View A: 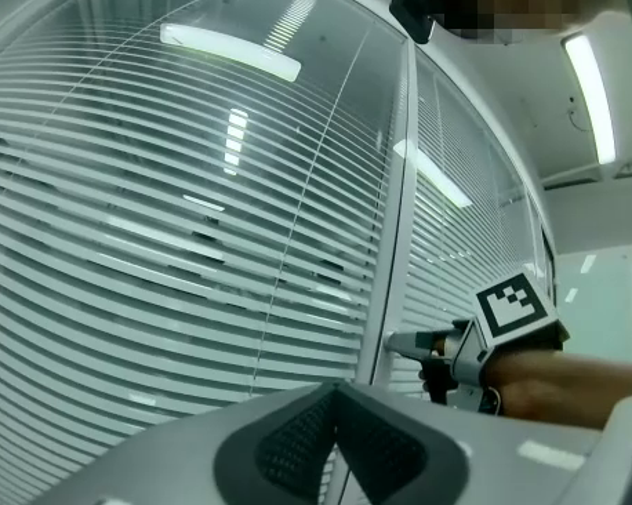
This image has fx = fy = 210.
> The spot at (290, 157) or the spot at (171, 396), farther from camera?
the spot at (290, 157)
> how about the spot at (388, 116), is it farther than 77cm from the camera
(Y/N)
N
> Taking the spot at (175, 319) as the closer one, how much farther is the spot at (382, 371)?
about 5.8cm
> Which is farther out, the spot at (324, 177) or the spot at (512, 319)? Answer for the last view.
the spot at (324, 177)
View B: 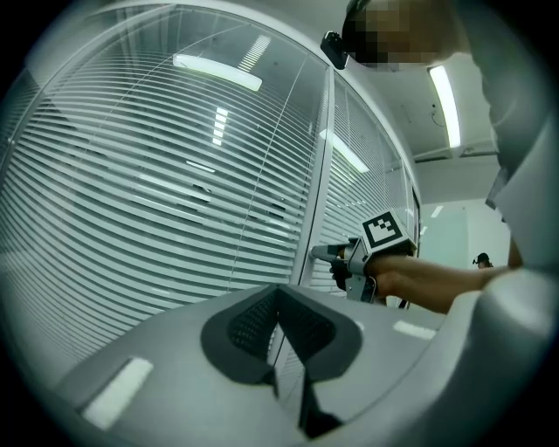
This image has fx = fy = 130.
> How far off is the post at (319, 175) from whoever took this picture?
about 37.0cm
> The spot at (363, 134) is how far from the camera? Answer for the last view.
about 60.5cm
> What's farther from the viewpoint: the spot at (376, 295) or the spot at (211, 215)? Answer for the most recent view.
the spot at (211, 215)
